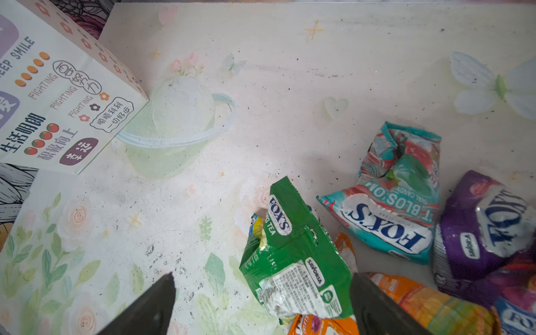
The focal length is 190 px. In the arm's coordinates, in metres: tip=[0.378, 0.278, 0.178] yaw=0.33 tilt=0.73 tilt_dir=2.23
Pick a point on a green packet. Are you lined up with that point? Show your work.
Green packet: pixel (294, 270)
Spot straight below the gripper: (283, 258)
Error right in the image ≈ 0.008 m
Error up in the image ≈ -0.009 m
Image right, in the arm's axes = (cos(yaw), sin(yaw)) = (cos(0.33), sin(0.33)) = (0.946, 0.324)
Image up, in the arm's axes = (-sin(yaw), cos(yaw)) = (-0.324, 0.946)
Move = error right * image right + error up * image up = 0.008 * (0.946, 0.324) + (-0.009) * (-0.324, 0.946) = (0.010, -0.006) m
Goal = tip + move = (0.378, 0.278) + (0.010, -0.006) = (0.388, 0.272) m
Distance to move = sqrt(0.010^2 + (-0.006)^2) = 0.012 m
Lined up (within 0.02 m)? 0.012 < 0.02, so yes
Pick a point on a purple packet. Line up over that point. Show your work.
Purple packet: pixel (484, 229)
Spot straight below the gripper: (283, 258)
Error right in the image ≈ 0.174 m
Error up in the image ≈ 0.022 m
Image right, in the arm's axes = (cos(yaw), sin(yaw)) = (cos(0.33), sin(0.33)) = (0.946, 0.324)
Image up, in the arm's axes = (-sin(yaw), cos(yaw)) = (-0.324, 0.946)
Move = error right * image right + error up * image up = 0.174 * (0.946, 0.324) + 0.022 * (-0.324, 0.946) = (0.157, 0.077) m
Goal = tip + move = (0.378, 0.278) + (0.157, 0.077) = (0.535, 0.355) m
Distance to move = sqrt(0.157^2 + 0.077^2) = 0.175 m
Lined up already (within 0.02 m)? 0.175 >= 0.02, so no
